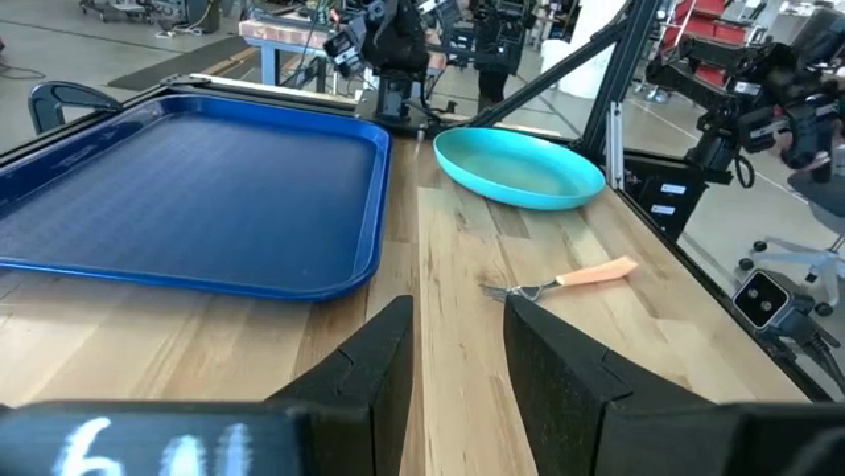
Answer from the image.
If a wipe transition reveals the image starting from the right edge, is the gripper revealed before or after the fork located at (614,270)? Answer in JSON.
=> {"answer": "after"}
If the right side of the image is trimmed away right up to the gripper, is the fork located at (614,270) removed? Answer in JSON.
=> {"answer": "yes"}
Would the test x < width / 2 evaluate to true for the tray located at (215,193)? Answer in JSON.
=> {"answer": "yes"}
